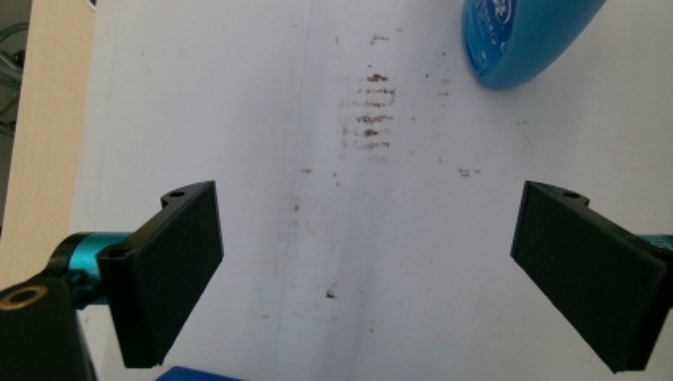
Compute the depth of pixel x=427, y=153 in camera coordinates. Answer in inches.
10.6 in

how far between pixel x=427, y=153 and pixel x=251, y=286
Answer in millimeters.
181 mm

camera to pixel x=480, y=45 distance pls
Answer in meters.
0.234 m

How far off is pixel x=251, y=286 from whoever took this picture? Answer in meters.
0.287 m

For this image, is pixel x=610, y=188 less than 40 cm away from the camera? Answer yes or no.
yes

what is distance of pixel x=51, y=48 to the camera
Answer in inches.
13.2 in

